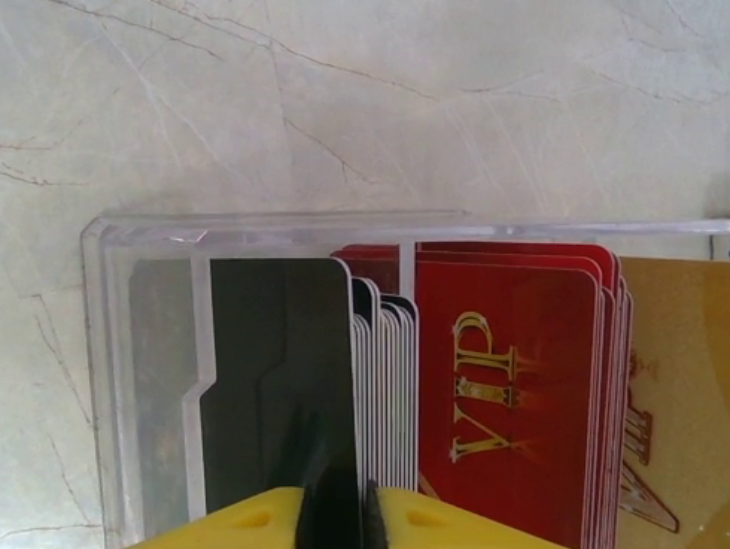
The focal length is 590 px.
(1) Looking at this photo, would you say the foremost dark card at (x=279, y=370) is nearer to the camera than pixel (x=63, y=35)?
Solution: yes
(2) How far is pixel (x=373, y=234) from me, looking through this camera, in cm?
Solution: 15.0 centimeters
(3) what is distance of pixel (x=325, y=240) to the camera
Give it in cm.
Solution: 14.5 centimeters
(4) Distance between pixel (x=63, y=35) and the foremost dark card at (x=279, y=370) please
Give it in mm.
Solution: 83 millimeters
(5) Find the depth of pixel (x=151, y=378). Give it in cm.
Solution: 13.1 centimeters
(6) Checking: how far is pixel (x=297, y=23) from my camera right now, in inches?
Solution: 5.4 inches
